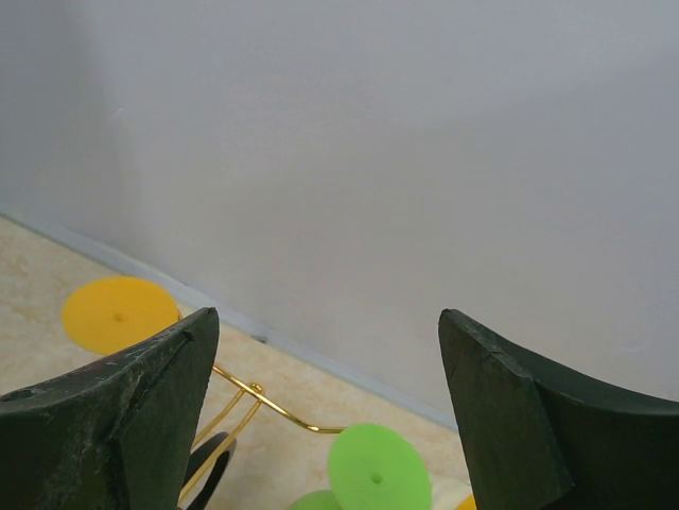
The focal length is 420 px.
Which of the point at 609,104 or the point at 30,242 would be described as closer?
the point at 609,104

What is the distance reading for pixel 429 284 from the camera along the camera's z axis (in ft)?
1.87

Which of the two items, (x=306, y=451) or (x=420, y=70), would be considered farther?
(x=306, y=451)

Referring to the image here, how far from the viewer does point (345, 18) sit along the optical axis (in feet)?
1.42

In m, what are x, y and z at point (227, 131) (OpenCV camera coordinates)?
(-0.145, -0.164, 0.536)

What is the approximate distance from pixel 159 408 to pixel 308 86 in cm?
44.7

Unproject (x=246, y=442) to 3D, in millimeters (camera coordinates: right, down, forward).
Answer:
(-118, 235, 528)

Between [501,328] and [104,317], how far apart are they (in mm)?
485

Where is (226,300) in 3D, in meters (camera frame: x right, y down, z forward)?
(-0.186, 0.069, 0.684)

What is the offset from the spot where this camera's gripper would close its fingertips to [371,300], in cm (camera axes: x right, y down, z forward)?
(5.1, 4.1, 45.9)

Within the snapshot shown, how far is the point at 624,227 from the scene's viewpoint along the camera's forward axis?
1.524ft

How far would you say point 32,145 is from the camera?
62.7cm

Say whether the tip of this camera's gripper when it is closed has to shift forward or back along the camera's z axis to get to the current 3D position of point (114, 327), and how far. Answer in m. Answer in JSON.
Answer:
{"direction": "forward", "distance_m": 0.138}

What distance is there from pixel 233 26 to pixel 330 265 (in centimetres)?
32.1

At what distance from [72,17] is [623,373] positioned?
851mm

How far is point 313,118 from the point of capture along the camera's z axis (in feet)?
1.63

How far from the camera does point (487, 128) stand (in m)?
0.45

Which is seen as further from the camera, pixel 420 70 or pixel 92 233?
pixel 92 233

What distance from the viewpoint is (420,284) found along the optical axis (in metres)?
0.57

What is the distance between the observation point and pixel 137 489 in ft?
0.29

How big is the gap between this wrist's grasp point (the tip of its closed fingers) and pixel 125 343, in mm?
196

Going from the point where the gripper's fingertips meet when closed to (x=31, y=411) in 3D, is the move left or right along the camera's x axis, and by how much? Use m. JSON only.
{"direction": "left", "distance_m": 0.041}

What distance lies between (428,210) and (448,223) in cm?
3.0

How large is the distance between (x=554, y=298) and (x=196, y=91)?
20.64 inches

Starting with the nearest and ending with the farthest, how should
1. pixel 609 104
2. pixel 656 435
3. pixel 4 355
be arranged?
pixel 656 435 < pixel 609 104 < pixel 4 355

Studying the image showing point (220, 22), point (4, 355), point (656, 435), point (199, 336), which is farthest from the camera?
point (4, 355)

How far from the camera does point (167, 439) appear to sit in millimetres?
104
